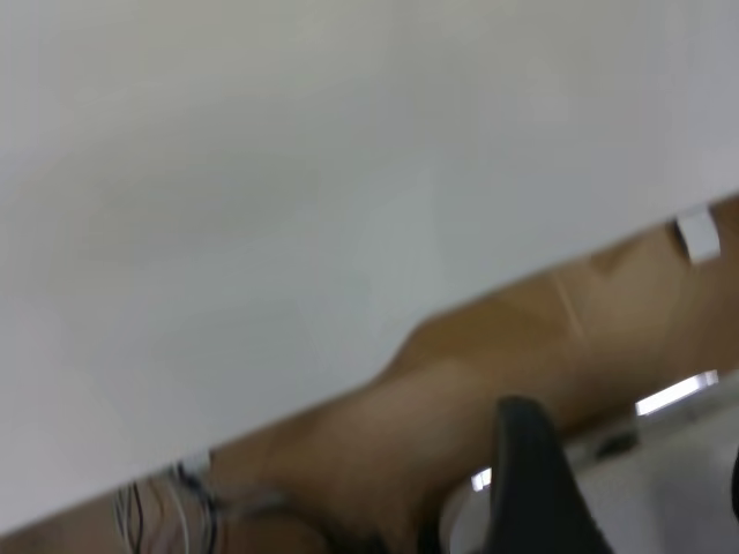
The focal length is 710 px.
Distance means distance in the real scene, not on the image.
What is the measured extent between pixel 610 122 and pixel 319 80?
199 millimetres

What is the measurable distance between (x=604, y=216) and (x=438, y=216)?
0.362 ft

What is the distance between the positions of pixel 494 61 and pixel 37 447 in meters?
0.383

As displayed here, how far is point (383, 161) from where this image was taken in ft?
1.542

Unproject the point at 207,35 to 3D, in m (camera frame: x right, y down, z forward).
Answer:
(-0.114, -0.168, 0.479)

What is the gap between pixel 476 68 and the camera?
0.484m

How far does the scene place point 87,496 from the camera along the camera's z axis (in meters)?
0.424

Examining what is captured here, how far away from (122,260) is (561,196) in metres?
0.287

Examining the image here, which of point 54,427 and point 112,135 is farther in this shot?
point 112,135

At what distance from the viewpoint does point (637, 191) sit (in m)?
0.475

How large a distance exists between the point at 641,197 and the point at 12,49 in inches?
16.83

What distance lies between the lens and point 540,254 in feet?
1.523

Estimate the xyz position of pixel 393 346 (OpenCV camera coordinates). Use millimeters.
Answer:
(10, 39, 448)

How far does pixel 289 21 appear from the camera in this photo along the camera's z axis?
483 mm

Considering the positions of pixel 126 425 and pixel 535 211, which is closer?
pixel 126 425

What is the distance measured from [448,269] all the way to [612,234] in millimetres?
111

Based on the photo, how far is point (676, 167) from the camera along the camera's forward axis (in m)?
0.479

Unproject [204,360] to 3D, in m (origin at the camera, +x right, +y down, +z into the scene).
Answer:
(-0.107, 0.047, 0.441)

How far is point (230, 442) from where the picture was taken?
1.434 feet

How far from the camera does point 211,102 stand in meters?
0.471
